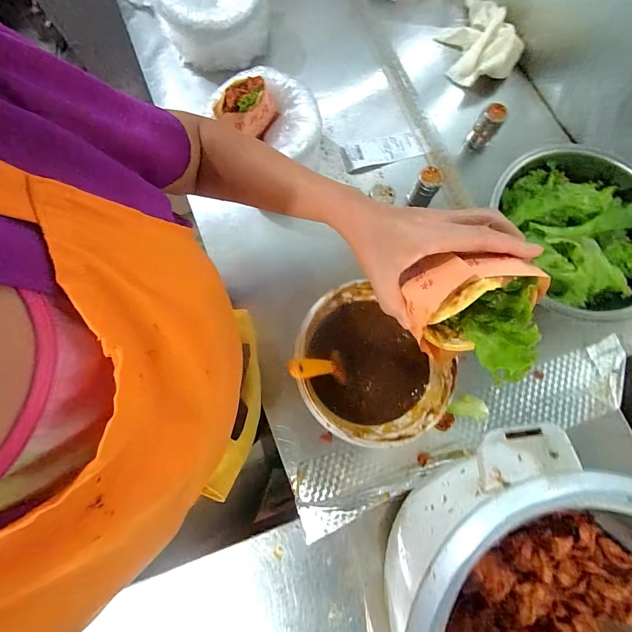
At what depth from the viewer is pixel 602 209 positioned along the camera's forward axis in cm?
51.5

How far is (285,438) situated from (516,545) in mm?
306

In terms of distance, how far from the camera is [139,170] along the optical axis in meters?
0.26

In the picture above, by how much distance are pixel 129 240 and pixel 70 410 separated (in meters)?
0.11

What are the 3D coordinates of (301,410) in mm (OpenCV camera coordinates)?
(-24, 140, 581)

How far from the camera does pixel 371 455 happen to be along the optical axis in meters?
0.56

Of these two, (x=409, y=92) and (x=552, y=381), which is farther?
(x=409, y=92)

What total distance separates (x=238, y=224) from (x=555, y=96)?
627 millimetres

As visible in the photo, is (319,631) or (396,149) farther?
(396,149)

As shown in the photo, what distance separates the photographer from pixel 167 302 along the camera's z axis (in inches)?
10.23

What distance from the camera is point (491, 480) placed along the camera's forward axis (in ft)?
1.20

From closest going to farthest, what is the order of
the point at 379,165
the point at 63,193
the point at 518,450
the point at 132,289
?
the point at 63,193 < the point at 132,289 < the point at 518,450 < the point at 379,165

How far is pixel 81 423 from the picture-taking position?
0.20 metres

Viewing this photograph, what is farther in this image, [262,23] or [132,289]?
[262,23]

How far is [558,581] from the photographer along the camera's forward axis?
428mm

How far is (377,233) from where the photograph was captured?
30.5cm

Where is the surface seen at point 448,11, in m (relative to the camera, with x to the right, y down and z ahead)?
(0.277, -0.642, 0.677)

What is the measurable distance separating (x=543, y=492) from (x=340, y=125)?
0.64 m

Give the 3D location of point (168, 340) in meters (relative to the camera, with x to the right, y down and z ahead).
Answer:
(-0.105, 0.014, 0.258)

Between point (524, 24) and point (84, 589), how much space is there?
3.226ft

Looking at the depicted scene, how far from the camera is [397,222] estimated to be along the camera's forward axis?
11.79 inches

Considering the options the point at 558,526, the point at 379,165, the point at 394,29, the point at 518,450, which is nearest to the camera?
the point at 518,450

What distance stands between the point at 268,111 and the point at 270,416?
1.599ft
